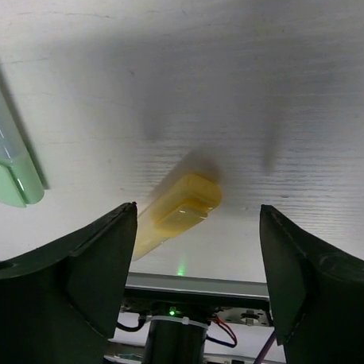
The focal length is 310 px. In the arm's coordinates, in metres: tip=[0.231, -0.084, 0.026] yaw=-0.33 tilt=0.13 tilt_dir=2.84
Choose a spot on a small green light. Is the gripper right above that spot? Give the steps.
Small green light: pixel (171, 312)
Going straight down, the gripper lands at: (197, 206)
Gap right in the image ≈ -0.036 m
Gap up in the image ≈ -0.215 m
Image right, in the arm's axes = (cos(yaw), sin(yaw)) = (cos(-0.33), sin(-0.33)) = (0.946, -0.324)
Image up, in the arm's axes = (-sin(yaw), cos(yaw)) = (0.324, 0.946)
Move = gap right × image right + gap up × image up = -0.036 × (0.946, -0.324) + (-0.215) × (0.324, 0.946) = (-0.104, -0.192) m
New position = tip + move = (0.231, -0.084) + (-0.104, -0.192) = (0.127, -0.276) m
Length of the move = √((-0.104)² + (-0.192)²) = 0.218 m
Lined up (within 0.02 m)? 0.218 ≥ 0.02, so no
